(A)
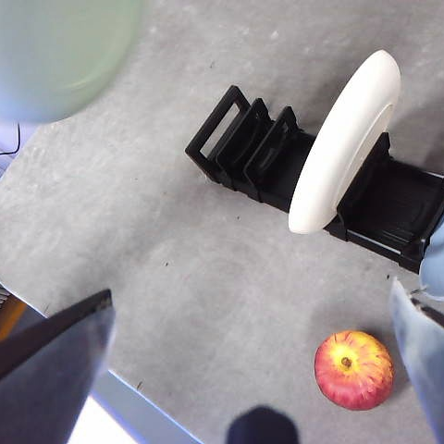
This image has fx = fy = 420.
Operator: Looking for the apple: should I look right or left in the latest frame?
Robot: right
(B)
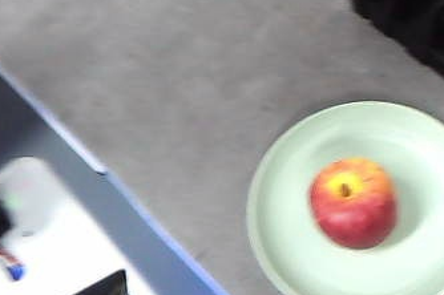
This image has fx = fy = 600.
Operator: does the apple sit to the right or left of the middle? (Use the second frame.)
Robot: right
